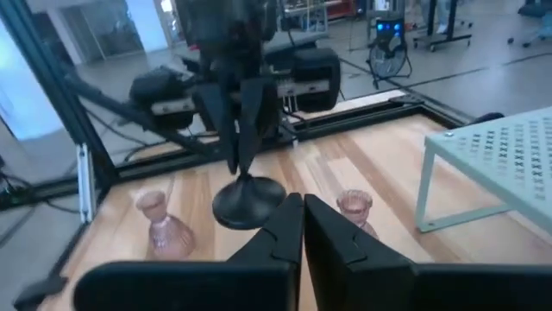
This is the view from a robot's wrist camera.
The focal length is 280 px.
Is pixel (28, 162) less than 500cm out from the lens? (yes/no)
yes

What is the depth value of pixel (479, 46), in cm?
roughly 372.0cm

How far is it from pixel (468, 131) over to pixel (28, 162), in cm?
roughly 369.6cm

